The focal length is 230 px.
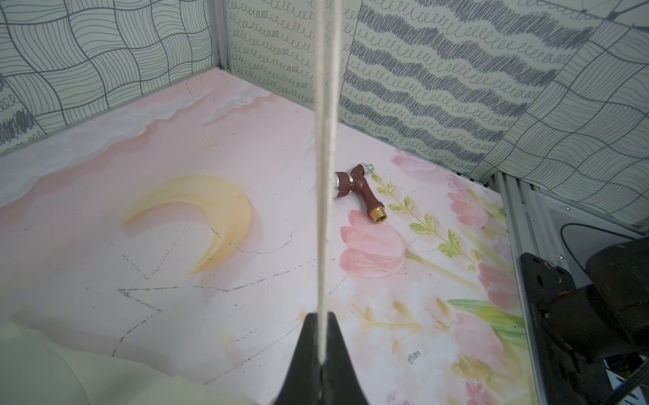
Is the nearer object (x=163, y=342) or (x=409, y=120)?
(x=163, y=342)

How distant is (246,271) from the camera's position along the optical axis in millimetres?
272

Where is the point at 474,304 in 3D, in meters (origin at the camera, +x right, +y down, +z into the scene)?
(0.203, 0.134, 0.300)

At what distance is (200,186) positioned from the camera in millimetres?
338

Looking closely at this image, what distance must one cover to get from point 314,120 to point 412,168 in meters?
0.230

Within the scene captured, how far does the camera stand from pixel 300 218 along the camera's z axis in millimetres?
335

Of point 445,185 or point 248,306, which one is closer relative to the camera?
point 248,306

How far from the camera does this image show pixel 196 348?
8.59 inches

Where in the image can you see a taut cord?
[325, 158]

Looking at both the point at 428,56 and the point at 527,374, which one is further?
the point at 428,56

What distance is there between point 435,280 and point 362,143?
0.285m

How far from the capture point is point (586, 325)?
0.248m

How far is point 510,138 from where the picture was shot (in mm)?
469

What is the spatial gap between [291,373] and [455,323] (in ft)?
0.964

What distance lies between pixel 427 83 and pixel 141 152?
0.536 metres

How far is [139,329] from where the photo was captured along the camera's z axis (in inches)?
8.62

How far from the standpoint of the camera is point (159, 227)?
0.936 feet

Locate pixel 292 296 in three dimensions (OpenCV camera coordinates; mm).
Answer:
(-32, 109, 264)
